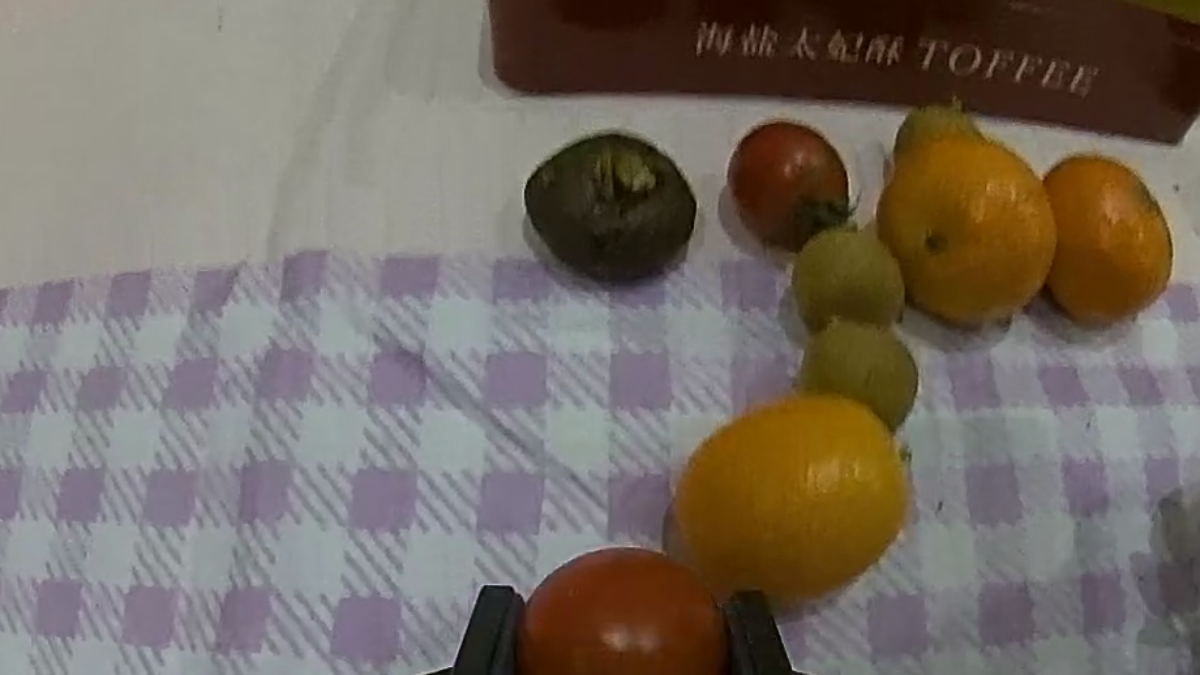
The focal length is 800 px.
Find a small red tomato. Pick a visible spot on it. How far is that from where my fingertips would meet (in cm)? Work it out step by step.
Where the fingertips would meet: pixel (613, 609), depth ~ 13.1 cm
Small red tomato: pixel (625, 658), depth ~ 9.9 cm
Forward = object depth - fingertip depth = 9.9 - 13.1 = -3.2 cm
Right of the fingertips ~ 0.2 cm
Down from the fingertips ~ -0.2 cm
Distance = sqrt(forward**2 + right**2 + down**2) = sqrt((-3.2)**2 + 0.2**2 + (-0.2)**2) = 3.2 cm
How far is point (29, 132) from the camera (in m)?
0.199
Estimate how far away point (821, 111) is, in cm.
20.0
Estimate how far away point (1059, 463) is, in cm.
15.7
